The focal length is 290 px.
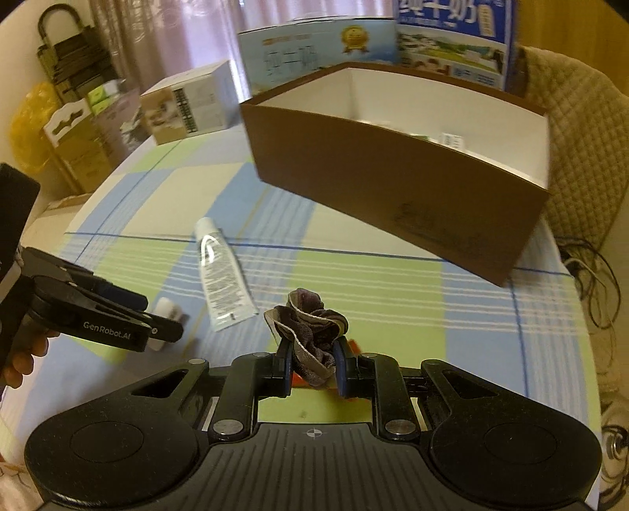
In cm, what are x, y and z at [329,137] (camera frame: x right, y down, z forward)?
(1.4, -12.9, 26.2)

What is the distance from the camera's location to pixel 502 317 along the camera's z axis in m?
0.227

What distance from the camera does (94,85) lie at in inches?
45.10

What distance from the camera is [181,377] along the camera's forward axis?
0.264 feet

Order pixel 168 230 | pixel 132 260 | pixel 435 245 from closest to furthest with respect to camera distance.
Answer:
pixel 435 245, pixel 132 260, pixel 168 230

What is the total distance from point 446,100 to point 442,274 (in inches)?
11.35

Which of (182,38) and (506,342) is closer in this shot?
(506,342)

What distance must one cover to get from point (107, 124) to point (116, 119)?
2.34 inches

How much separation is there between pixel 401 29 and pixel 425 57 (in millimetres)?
71

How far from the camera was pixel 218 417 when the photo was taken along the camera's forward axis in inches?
2.37

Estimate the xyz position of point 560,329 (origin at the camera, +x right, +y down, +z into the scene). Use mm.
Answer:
(235, 55, 204)

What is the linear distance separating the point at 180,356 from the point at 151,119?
0.538m

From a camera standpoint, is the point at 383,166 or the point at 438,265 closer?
the point at 383,166

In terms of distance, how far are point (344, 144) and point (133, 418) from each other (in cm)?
26.4

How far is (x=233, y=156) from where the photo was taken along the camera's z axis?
0.460m

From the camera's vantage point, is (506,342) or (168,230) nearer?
(506,342)

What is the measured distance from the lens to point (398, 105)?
0.420 metres

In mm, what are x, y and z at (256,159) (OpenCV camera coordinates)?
(-77, -150, 368)

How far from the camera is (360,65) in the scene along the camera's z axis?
0.400 m

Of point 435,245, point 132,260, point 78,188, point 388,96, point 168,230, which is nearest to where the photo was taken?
point 435,245

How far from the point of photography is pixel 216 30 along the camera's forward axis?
1048mm

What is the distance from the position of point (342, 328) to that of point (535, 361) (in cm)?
19.5

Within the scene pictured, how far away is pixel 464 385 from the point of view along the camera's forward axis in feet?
0.246
